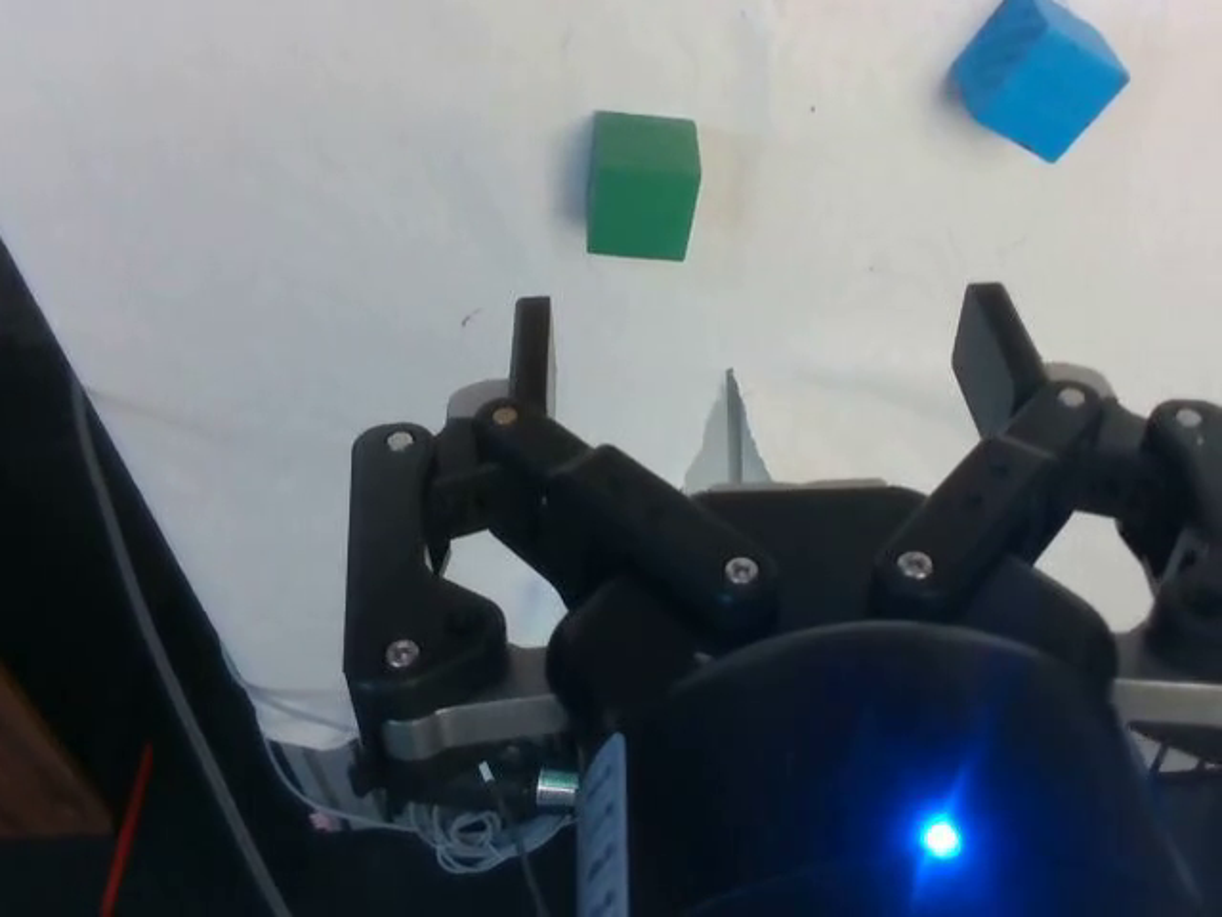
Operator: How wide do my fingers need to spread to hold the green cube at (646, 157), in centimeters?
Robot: Around 5.0 centimeters across.
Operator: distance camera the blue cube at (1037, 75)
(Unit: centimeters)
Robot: Around 50.7 centimeters.
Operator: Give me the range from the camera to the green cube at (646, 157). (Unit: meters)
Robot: Approximately 0.543 meters.
